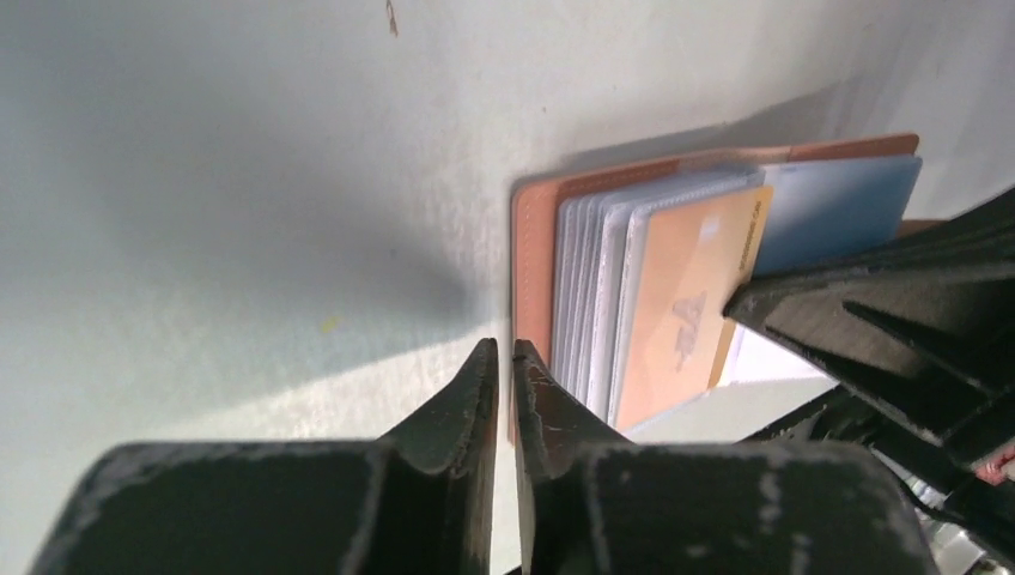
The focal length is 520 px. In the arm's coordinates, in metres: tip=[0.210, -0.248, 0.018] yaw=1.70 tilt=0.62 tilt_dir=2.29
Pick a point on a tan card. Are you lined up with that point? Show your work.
Tan card: pixel (682, 313)
Where the gripper would land if it went straight down: (483, 328)
Gap right in the image ≈ 0.065 m
Gap up in the image ≈ -0.004 m
Image right, in the arm's axes = (cos(yaw), sin(yaw)) = (cos(1.70), sin(1.70)) = (-0.129, 0.992)
Image up, in the arm's axes = (-sin(yaw), cos(yaw)) = (-0.992, -0.129)
Move = gap right * image right + gap up * image up = 0.065 * (-0.129, 0.992) + (-0.004) * (-0.992, -0.129) = (-0.004, 0.065) m
Target = tip + move = (0.210, -0.248) + (-0.004, 0.065) = (0.206, -0.183) m
Distance to move = sqrt((-0.004)^2 + 0.065^2) = 0.065 m
Lined up (within 0.02 m)? 0.065 >= 0.02, so no
